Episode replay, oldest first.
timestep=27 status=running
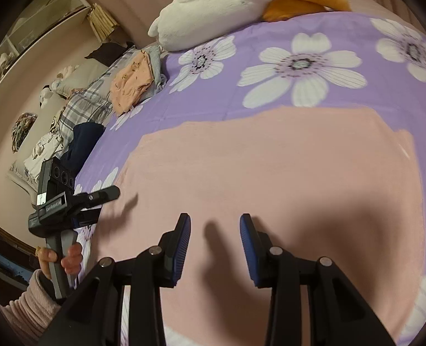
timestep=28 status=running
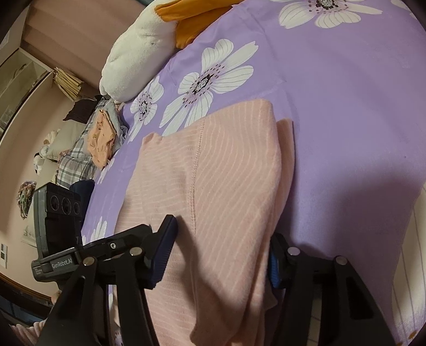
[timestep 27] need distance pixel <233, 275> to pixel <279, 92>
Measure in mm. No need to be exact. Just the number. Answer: 237
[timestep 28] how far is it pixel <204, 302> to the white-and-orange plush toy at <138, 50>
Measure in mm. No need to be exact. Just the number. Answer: 540
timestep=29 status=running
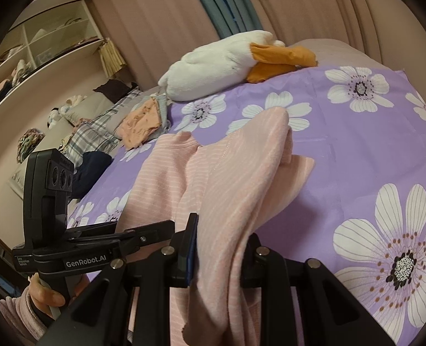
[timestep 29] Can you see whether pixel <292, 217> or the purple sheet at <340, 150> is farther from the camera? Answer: purple sheet at <340, 150>
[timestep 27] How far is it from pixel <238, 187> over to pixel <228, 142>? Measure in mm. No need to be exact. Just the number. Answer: 62
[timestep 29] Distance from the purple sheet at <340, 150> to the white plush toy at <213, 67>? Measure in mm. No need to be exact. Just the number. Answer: 488
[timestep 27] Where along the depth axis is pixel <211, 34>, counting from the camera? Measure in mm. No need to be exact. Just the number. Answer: 372
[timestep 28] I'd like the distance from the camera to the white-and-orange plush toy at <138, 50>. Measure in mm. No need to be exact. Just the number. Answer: 352
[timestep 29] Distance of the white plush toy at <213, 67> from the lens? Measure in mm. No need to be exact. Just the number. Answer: 519
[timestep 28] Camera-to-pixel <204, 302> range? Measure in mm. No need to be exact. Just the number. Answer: 70
